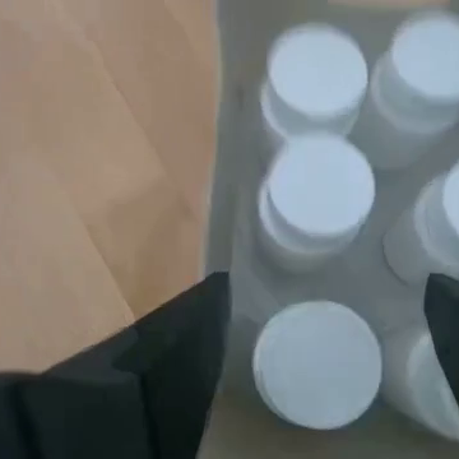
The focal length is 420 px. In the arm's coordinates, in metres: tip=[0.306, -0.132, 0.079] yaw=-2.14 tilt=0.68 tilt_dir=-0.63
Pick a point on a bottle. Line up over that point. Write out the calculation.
Bottle: pixel (430, 70)
Going straight down, the gripper lands at: (315, 310)
Offset right in the picture ≈ 0.046 m
Offset up in the picture ≈ 0.090 m
Picture right, in the arm's axes = (cos(yaw), sin(yaw)) = (cos(-2.14), sin(-2.14)) = (-0.539, -0.842)
Picture up, in the arm's axes = (-sin(yaw), cos(yaw)) = (0.842, -0.539)
Move = offset right * picture right + offset up * picture up = 0.046 * (-0.539, -0.842) + 0.090 * (0.842, -0.539) = (0.051, -0.087) m
Goal = tip + move = (0.306, -0.132) + (0.051, -0.087) = (0.357, -0.219) m
Length of the move = sqrt(0.051^2 + (-0.087)^2) = 0.101 m
Lined up to begin with (within 0.02 m)? 0.101 >= 0.02, so no
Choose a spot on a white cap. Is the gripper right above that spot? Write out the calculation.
White cap: pixel (316, 355)
Going straight down, the gripper lands at: (315, 310)
Offset right in the picture ≈ 0.000 m
Offset up in the picture ≈ -0.013 m
Picture right, in the arm's axes = (cos(yaw), sin(yaw)) = (cos(-2.14), sin(-2.14)) = (-0.539, -0.842)
Picture up, in the arm's axes = (-sin(yaw), cos(yaw)) = (0.842, -0.539)
Move = offset right * picture right + offset up * picture up = 0.000 * (-0.539, -0.842) + (-0.013) * (0.842, -0.539) = (-0.011, 0.007) m
Goal = tip + move = (0.306, -0.132) + (-0.011, 0.007) = (0.295, -0.125) m
Length of the move = sqrt((-0.011)^2 + 0.007^2) = 0.013 m
Lined up (within 0.02 m)? 0.013 < 0.02, so yes
